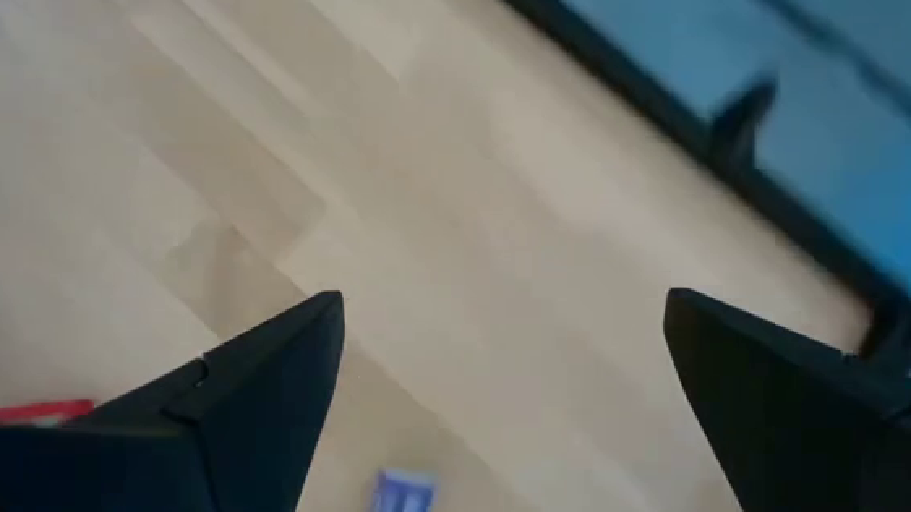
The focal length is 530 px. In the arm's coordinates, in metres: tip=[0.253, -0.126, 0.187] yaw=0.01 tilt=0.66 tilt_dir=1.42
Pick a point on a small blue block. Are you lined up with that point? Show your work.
Small blue block: pixel (404, 494)
Going straight down, the gripper lands at: (435, 356)
Offset right in the image ≈ -0.016 m
Offset up in the image ≈ -0.069 m
Image right, in the arm's axes = (cos(yaw), sin(yaw)) = (cos(0.01), sin(0.01)) = (1.000, 0.010)
Image up, in the arm's axes = (-sin(yaw), cos(yaw)) = (-0.010, 1.000)
Move = offset right × image right + offset up × image up = -0.016 × (1.000, 0.010) + (-0.069) × (-0.010, 1.000) = (-0.015, -0.069) m
Goal = tip + move = (0.253, -0.126) + (-0.015, -0.069) = (0.238, -0.195) m
Distance to move = √((-0.015)² + (-0.069)²) = 0.071 m
Lined up (within 0.02 m)? 0.071 ≥ 0.02, so no
